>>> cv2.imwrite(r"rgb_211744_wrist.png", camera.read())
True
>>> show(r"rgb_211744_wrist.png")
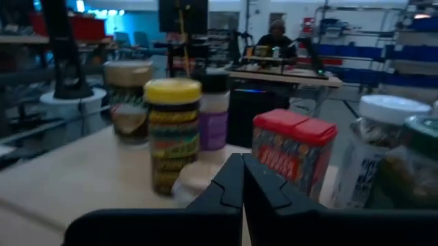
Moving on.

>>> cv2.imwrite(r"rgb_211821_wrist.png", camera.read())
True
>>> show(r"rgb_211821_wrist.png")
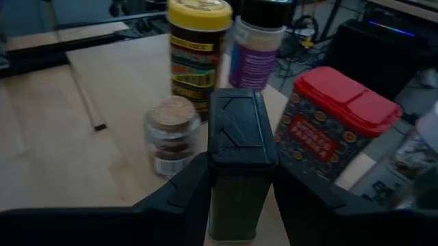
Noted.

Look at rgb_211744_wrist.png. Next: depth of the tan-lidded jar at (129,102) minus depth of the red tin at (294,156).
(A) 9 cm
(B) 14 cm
A
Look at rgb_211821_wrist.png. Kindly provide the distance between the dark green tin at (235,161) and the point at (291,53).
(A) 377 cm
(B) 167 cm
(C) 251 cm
C
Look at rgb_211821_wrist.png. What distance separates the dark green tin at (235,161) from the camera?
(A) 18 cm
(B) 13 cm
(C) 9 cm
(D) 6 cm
C
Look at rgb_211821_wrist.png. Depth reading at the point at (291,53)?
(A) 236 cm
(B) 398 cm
A
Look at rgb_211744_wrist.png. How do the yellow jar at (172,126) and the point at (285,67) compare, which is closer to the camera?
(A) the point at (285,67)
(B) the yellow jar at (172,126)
B
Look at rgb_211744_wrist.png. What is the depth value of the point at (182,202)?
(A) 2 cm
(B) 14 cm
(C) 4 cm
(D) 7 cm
B
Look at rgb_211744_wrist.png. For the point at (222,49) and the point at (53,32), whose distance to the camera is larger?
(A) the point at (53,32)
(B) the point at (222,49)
B
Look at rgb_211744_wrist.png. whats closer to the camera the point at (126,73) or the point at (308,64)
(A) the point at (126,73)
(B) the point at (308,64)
A
